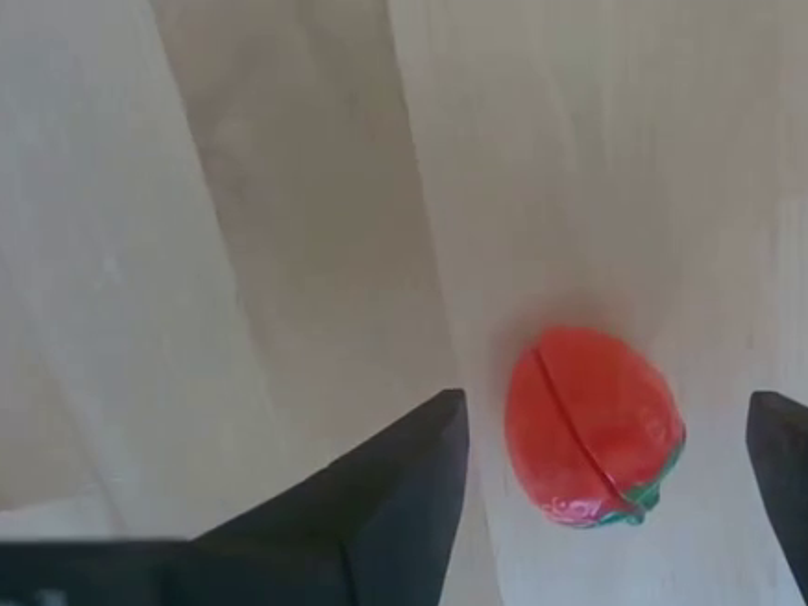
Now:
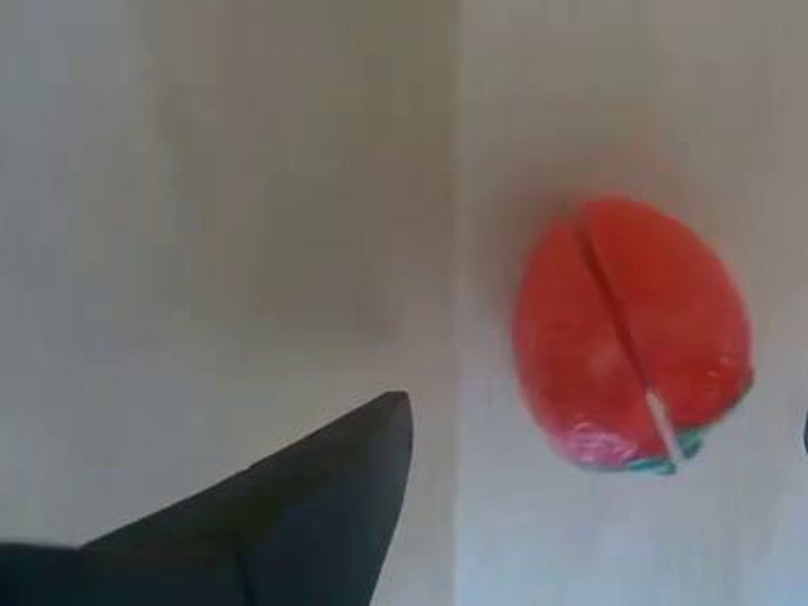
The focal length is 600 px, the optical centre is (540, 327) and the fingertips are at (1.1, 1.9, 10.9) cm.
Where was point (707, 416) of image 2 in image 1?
[652, 475]
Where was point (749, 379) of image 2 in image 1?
[681, 441]
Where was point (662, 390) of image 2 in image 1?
[610, 462]
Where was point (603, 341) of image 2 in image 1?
[560, 434]
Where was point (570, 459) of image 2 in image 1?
[560, 523]
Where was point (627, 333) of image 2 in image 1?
[578, 425]
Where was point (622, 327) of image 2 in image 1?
[568, 421]
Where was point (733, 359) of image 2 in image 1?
[663, 429]
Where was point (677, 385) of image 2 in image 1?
[621, 456]
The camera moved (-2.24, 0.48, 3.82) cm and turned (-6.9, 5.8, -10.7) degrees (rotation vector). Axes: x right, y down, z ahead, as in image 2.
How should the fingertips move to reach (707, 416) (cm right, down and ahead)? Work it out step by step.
Same point in image 1: (652, 475)
Lens distortion: small
With the camera's turn undone = (652, 475) rotated by (6.9, -5.8, 10.7) degrees = (567, 411)
Disparity in x = 567 - 707 = -140 px
Pixels from centre = 567 - 540 = 27 px
Depth = (focal length * move right - pixels from centre * move ahead) / disparity = (600 * (-2.24) - 27 * 3.82) / (-140) = (-1344 - 103.14) / (-140) = -1447.14 / (-140) = 10.3 cm
Right of the camera = (x - centre x) * depth / focal length = (707 - 540) * 10.3 / 600 = 2.9 cm
Down from the camera = (y - centre y) * depth / focal length = (416 - 327) * 10.3 / 600 = 1.5 cm
From the fingertips = (right, down, depth) - fingertips = (2.9, 1.5, 10.3) - (1.1, 1.9, 10.9) = (1.8, -0.4, -0.6) cm
If I closed now, would that point be between the fingertips? yes
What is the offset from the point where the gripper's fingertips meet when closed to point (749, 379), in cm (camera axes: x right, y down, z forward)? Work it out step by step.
Same point in image 1: (681, 441)
Lens distortion: small
With the camera's turn undone = (681, 441) rotated by (6.9, -5.8, 10.7) degrees = (601, 384)
Disparity in x = 601 - 749 = -148 px
Pixels from centre = 601 - 540 = 61 px
Depth = (focal length * move right - pixels from centre * move ahead) / disparity = (600 * (-2.24) - 61 * 3.82) / (-148) = (-1344 - 233.02) / (-148) = -1577.02 / (-148) = 10.7 cm
Right of the camera = (x - centre x) * depth / focal length = (749 - 540) * 10.7 / 600 = 3.7 cm
Down from the camera = (y - centre y) * depth / focal length = (379 - 327) * 10.7 / 600 = 0.9 cm
From the fingertips = (right, down, depth) - fingertips = (3.7, 0.9, 10.7) - (1.1, 1.9, 10.9) = (2.6, -1.0, -0.2) cm
If I closed now, would that point be between the fingertips? maybe
